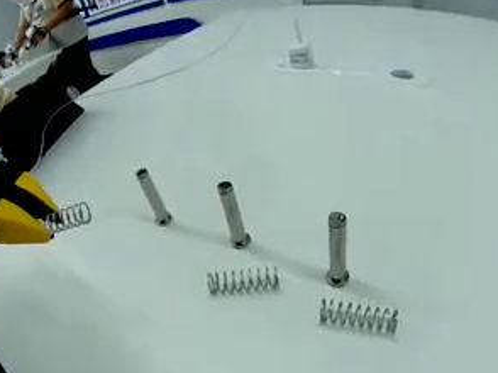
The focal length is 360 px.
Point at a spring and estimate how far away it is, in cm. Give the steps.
Position in the image: (248, 280)
Endpoints: (207, 283), (278, 279)
Size in the image = √((278 - 207)² + (283 - 279)²) = 71 px
Real size ≈ 5.2 cm
Distance from the camera = focal length · real size / size in the image = 360 · 5.2 / 71 = 26.4 cm
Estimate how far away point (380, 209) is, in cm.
27.1
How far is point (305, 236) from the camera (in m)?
0.28
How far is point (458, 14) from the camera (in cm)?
66.9
